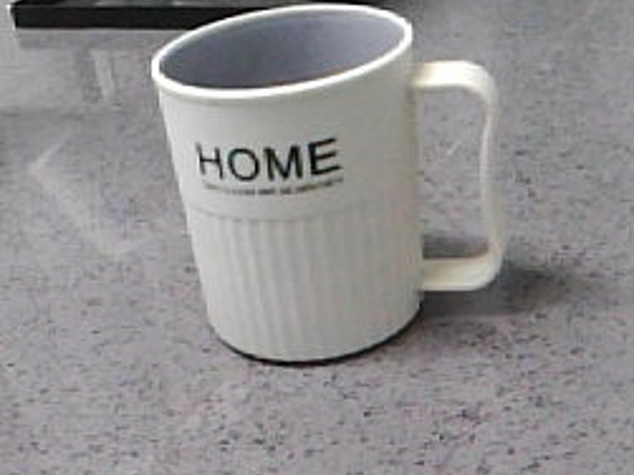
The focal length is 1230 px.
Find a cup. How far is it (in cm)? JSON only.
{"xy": [301, 221], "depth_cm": 35.5}
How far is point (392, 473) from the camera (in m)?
0.338
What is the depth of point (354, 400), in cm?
37.3
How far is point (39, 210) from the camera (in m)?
0.536
